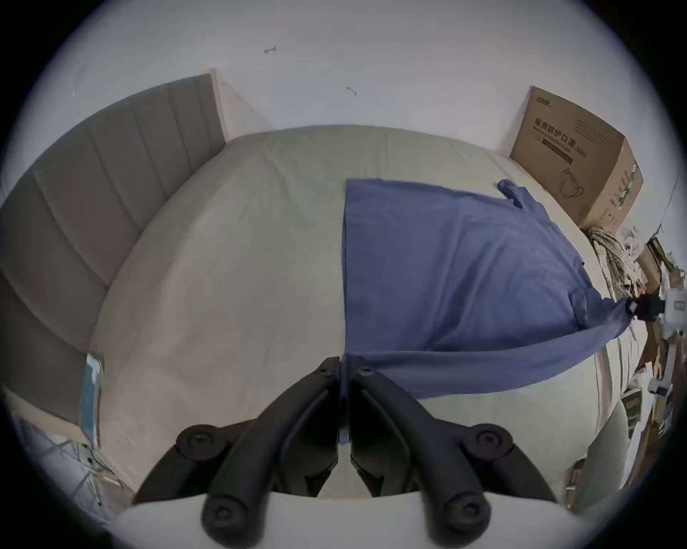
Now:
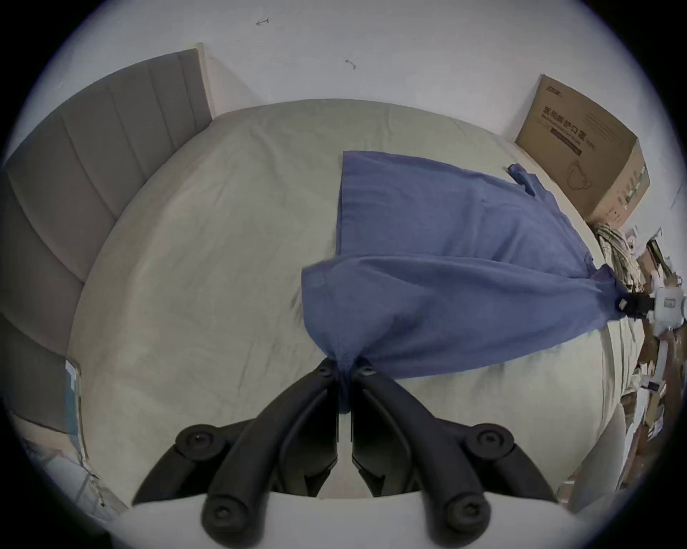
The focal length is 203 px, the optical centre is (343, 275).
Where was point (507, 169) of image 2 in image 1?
[496, 185]
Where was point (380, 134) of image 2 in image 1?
[379, 160]
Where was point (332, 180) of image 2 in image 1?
[337, 204]
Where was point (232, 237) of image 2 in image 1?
[255, 249]
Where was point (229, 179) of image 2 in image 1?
[249, 202]
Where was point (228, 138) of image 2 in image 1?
[244, 163]
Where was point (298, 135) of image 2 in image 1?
[307, 162]
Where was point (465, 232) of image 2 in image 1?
[448, 243]
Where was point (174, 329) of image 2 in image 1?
[206, 321]
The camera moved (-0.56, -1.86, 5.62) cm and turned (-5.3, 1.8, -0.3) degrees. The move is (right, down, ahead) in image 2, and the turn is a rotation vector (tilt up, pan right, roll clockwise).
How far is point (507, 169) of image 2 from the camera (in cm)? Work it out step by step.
Same point in image 1: (496, 185)
Lens distortion: too large to triangulate
Depth ≈ 39.9 cm
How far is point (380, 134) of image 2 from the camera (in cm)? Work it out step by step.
Same point in image 1: (379, 160)
Lens distortion: too large to triangulate
Depth ≈ 39.9 cm
